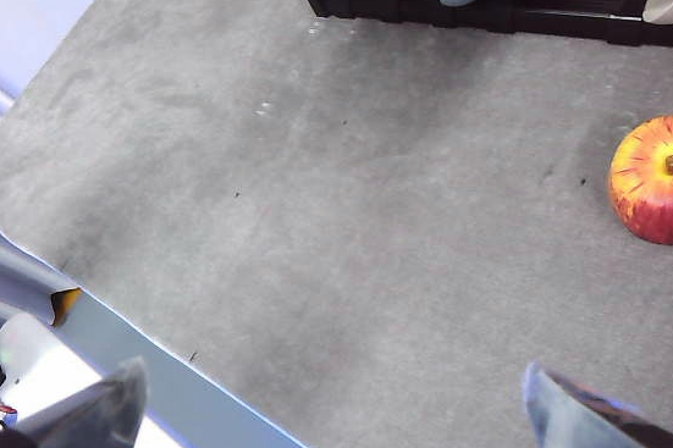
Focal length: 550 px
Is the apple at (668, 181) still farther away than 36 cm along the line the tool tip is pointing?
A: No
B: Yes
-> A
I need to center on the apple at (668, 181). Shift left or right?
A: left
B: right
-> B
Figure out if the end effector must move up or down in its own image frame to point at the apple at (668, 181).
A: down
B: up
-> B
